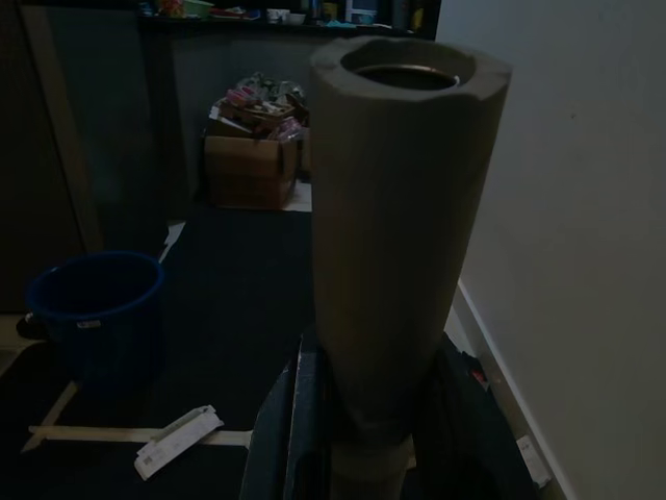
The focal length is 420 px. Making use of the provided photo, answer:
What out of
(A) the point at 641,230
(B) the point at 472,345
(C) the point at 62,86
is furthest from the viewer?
(B) the point at 472,345

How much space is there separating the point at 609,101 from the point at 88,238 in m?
0.995

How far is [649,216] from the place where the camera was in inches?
20.22

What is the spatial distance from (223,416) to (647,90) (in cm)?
83.7

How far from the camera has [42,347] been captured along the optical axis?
0.933 m

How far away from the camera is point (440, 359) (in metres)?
0.078

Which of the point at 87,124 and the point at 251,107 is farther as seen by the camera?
the point at 251,107

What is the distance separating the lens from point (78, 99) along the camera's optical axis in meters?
0.831

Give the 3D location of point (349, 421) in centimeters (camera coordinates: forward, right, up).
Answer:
(8.3, 0.3, -3.5)

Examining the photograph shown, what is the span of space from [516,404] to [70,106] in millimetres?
1010

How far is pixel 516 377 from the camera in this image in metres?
0.819

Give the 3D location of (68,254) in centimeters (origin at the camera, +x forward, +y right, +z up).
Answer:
(94.1, -58.9, -2.3)

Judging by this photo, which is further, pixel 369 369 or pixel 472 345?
pixel 472 345

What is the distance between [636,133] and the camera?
1.772 feet

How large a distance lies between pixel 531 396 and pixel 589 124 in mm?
473

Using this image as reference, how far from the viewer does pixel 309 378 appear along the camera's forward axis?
0.074 meters

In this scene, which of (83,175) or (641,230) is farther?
(83,175)

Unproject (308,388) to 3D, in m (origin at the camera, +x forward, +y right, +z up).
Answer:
(0.072, -0.004, -0.024)

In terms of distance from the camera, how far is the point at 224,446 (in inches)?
29.48

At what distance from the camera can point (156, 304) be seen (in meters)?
0.810

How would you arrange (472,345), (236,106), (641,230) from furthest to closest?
(236,106) → (472,345) → (641,230)

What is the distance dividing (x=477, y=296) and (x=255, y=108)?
43.61 inches

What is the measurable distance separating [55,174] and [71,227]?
0.118 metres
